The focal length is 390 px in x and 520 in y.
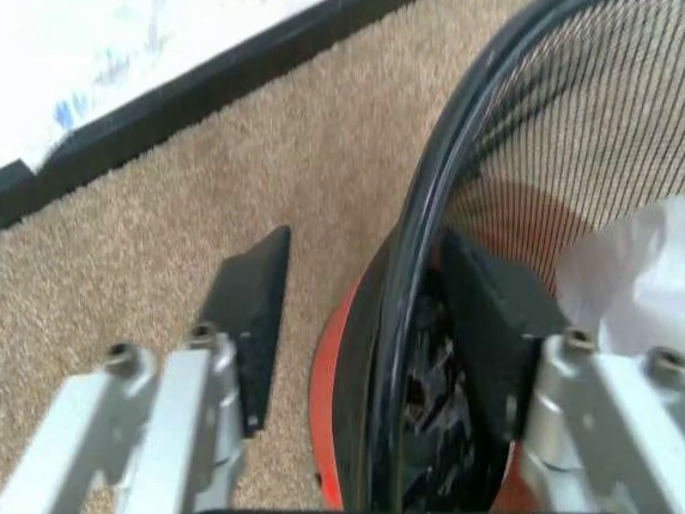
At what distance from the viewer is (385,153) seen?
0.39 m

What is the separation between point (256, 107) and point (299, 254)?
0.373ft

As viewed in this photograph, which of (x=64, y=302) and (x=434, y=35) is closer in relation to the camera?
(x=64, y=302)

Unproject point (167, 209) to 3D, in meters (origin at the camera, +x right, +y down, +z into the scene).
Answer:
(-0.154, -0.032, 0.336)

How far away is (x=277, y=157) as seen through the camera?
364 mm

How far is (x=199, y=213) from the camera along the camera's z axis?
1.121 feet

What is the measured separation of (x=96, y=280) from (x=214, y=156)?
12.7 centimetres

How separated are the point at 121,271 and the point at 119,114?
97 millimetres

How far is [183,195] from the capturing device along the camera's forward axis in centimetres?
34.1

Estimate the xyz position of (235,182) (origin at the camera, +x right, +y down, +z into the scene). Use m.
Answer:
(-0.098, -0.051, 0.353)

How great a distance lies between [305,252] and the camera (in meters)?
0.36

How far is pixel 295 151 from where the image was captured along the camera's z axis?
1.210ft

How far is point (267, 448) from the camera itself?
327 mm

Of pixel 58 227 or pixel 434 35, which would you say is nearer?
pixel 58 227

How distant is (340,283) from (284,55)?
165 millimetres

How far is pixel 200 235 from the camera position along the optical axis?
1.112ft

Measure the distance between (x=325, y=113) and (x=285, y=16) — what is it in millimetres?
78

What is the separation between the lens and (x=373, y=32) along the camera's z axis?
15.73 inches

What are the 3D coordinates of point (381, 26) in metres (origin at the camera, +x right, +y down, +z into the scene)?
(0.041, -0.179, 0.402)

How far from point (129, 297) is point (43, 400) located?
84 mm
